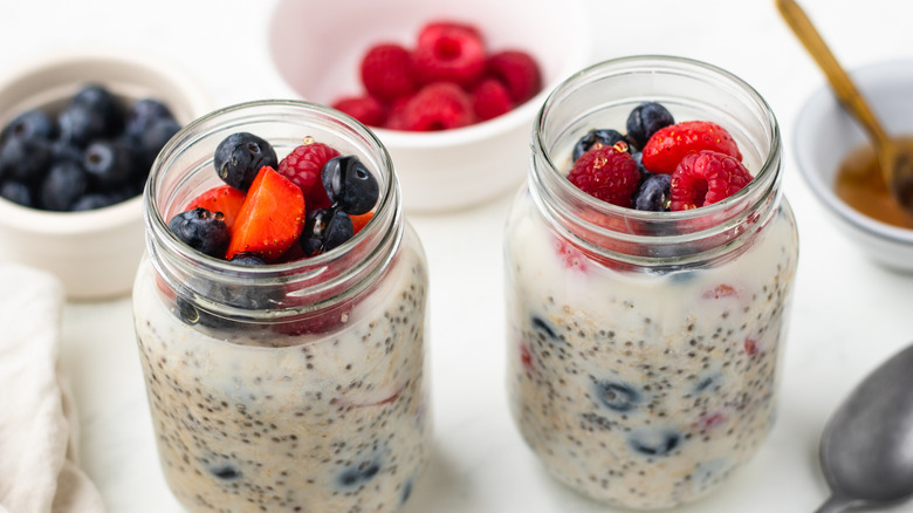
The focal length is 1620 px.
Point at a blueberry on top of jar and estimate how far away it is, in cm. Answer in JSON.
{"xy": [242, 158], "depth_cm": 44.5}
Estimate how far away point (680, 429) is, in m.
0.475
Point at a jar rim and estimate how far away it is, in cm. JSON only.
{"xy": [290, 271], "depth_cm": 41.6}
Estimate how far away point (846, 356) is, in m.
0.563
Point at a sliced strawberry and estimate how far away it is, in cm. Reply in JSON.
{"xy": [686, 144], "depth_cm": 45.0}
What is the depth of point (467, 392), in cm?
55.8
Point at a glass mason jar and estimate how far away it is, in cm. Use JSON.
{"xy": [649, 299], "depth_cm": 44.3}
